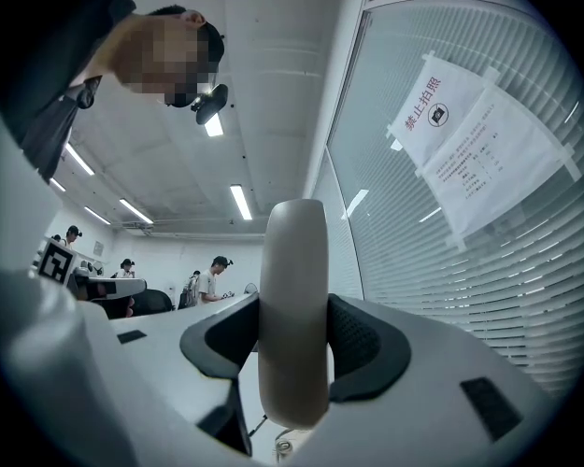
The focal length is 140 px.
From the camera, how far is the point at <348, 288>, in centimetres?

85 cm

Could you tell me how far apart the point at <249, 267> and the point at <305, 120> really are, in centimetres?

402 cm

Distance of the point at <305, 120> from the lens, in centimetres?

187 cm

